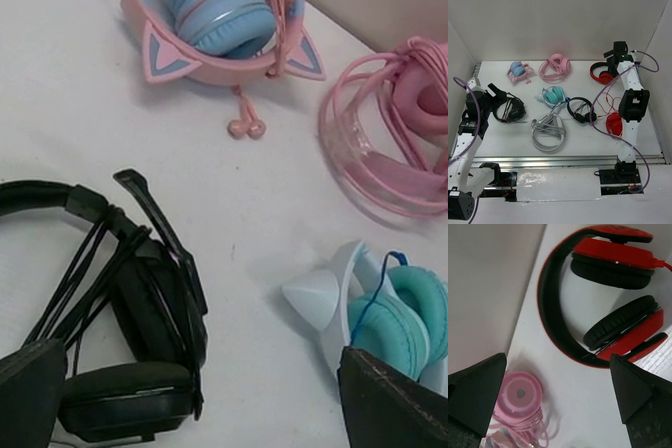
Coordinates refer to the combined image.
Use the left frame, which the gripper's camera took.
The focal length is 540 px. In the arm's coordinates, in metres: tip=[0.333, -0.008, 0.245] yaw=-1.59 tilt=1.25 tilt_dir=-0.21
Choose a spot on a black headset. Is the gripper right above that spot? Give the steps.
Black headset: pixel (61, 292)
Spot straight below the gripper: (32, 418)
Gap right in the picture ~ 0.006 m
Gap up in the picture ~ 0.078 m
Picture right, in the arm's axes = (cos(yaw), sin(yaw)) = (cos(-1.59), sin(-1.59)) = (-0.019, -1.000)
Picture up, in the arm's axes = (-sin(yaw), cos(yaw)) = (1.000, -0.019)
Move = gap right * picture right + gap up * picture up = 0.006 * (-0.019, -1.000) + 0.078 * (1.000, -0.019) = (0.078, -0.007) m
Target = tip + move = (0.333, -0.008) + (0.078, -0.007) = (0.411, -0.015) m
Length of the move = sqrt(0.078**2 + (-0.007)**2) = 0.078 m
Lined up (within 0.02 m)? 0.078 >= 0.02, so no
